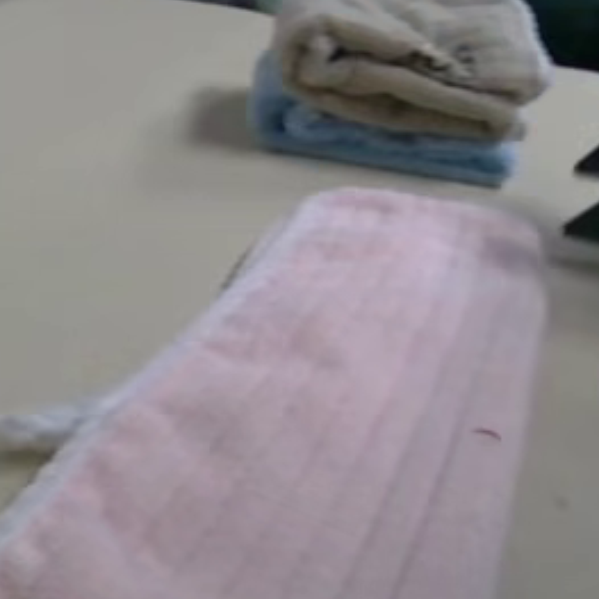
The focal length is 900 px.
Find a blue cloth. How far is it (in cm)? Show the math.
Pixel: (292, 128)
Endpoints: (251, 95), (499, 186)
Span in pixels = √((499 - 251)² + (186 - 95)²) = 264 px
Actual span ≈ 15.0 cm
Distance from the camera = focal length × actual span / span in pixels = 900 × 15.0 / 264 = 51.1 cm
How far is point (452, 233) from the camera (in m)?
0.43
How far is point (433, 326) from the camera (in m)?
0.35
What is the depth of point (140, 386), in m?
0.28
